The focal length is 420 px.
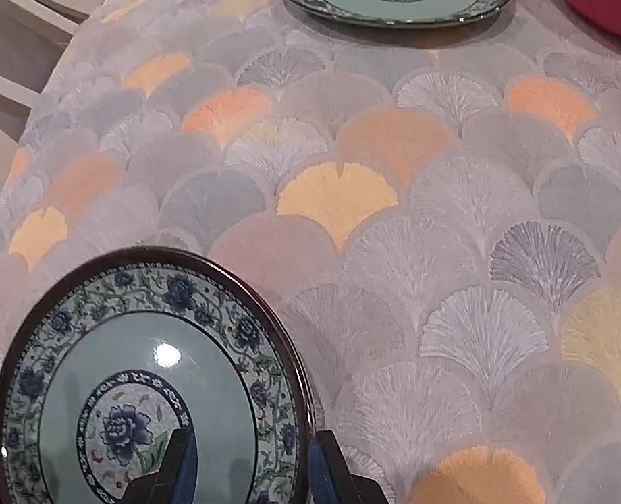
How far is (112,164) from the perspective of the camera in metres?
0.243

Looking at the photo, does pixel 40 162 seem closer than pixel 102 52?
Yes

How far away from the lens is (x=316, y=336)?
17.4cm

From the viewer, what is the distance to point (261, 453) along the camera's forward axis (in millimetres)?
147

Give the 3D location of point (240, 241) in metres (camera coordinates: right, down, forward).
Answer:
(-0.033, -0.005, 0.199)

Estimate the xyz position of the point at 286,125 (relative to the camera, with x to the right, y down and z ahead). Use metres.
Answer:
(-0.011, -0.071, 0.226)

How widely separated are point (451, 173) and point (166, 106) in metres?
0.181

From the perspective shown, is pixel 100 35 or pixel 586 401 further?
pixel 100 35

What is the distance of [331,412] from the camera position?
160 mm

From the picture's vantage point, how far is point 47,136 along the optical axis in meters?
0.275

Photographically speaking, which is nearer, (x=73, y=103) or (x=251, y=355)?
(x=251, y=355)

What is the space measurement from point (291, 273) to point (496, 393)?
0.103 m

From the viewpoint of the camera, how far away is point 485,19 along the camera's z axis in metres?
0.242

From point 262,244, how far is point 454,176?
0.100 metres

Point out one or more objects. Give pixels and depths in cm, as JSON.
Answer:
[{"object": "glossy round floral plate", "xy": [150, 434], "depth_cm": 16.3}]

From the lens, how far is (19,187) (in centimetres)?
25.7

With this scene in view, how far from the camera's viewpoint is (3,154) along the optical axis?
1.238 feet

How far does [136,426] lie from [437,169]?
0.621ft
